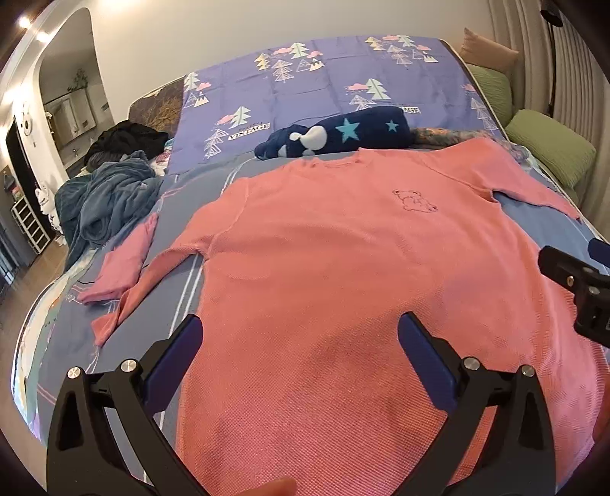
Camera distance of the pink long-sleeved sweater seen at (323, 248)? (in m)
0.228 m

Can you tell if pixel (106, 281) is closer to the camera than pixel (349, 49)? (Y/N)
Y

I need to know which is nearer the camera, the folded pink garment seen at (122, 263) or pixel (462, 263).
Pixel (462, 263)

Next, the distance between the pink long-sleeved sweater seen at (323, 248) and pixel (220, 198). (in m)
0.213 m

